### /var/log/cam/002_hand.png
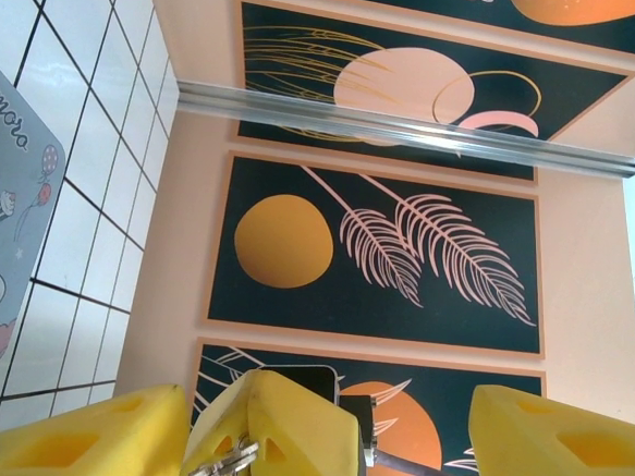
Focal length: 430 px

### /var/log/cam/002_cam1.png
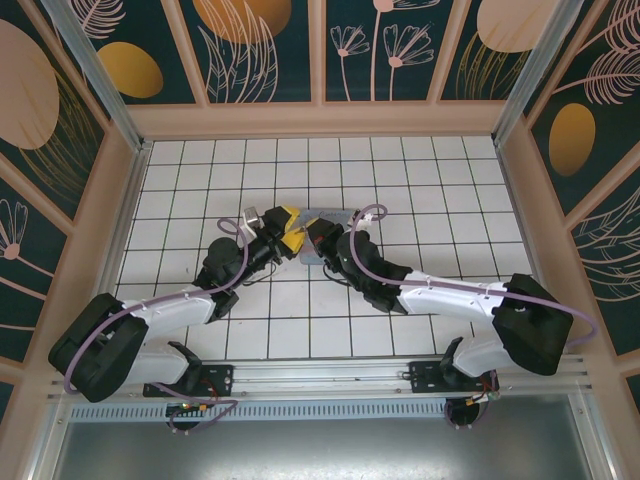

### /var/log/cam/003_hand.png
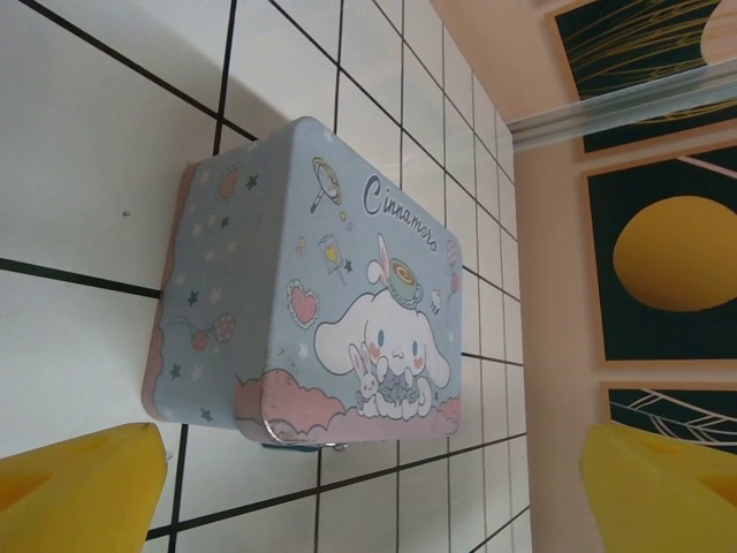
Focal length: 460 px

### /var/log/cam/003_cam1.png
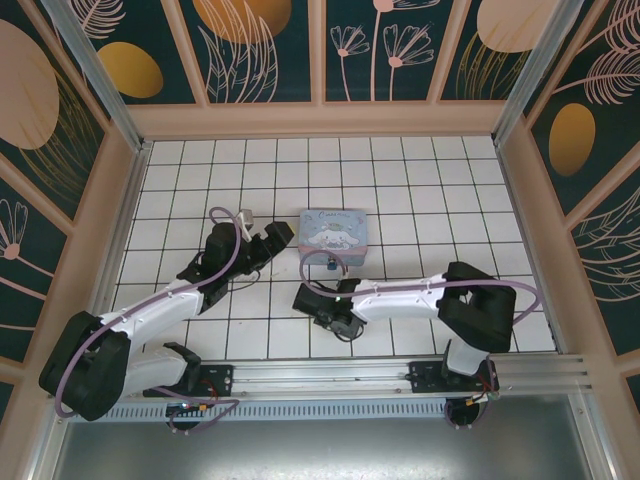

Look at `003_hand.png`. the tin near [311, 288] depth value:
6.9 inches
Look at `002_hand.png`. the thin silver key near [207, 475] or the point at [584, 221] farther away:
The point at [584, 221]
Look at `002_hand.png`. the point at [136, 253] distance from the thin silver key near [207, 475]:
24.3 inches
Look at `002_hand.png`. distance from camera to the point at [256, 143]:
32.8 inches
